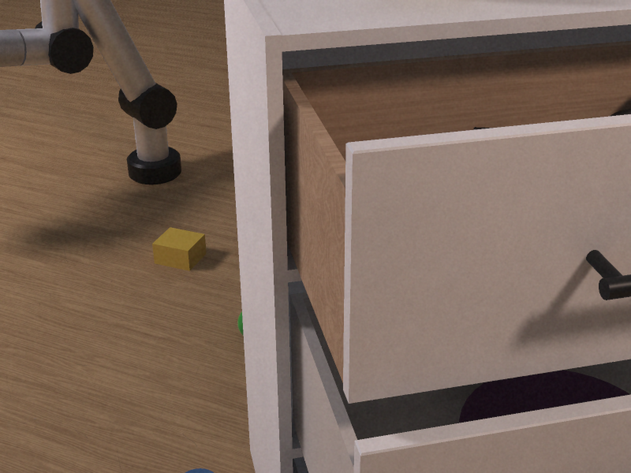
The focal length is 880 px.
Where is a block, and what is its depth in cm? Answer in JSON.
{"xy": [179, 248], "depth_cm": 121.6}
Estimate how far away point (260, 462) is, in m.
0.830
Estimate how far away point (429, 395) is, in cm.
71.5
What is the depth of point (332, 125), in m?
0.606
